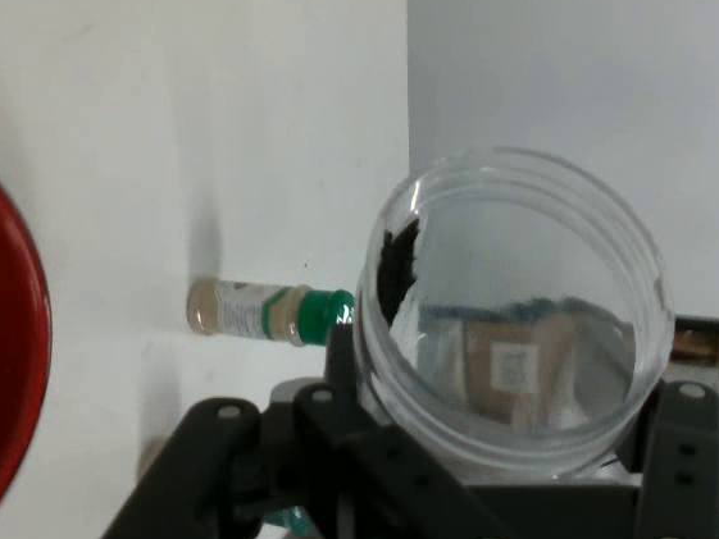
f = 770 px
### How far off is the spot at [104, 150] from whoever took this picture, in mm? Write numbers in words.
four hundred one millimetres

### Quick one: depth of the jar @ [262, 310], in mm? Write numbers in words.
four hundred fifty-four millimetres

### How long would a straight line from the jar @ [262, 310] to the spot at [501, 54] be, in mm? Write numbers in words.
six hundred millimetres

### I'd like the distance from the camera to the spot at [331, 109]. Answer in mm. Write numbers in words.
six hundred forty-seven millimetres

